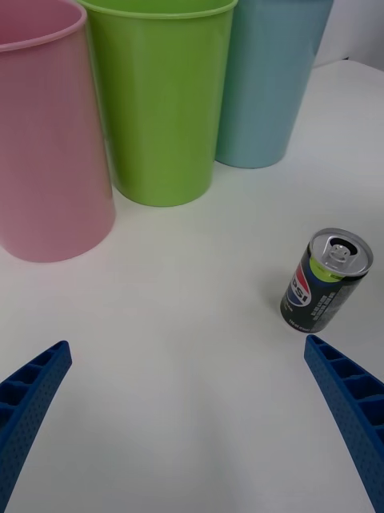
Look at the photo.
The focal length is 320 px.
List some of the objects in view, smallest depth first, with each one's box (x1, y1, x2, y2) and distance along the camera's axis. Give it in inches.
1. black pepsi can: [280, 228, 373, 333]; 10.0 in
2. green plastic bin: [80, 0, 237, 206]; 11.8 in
3. pink plastic bin: [0, 0, 115, 262]; 12.3 in
4. blue plastic bin: [216, 0, 333, 168]; 14.5 in

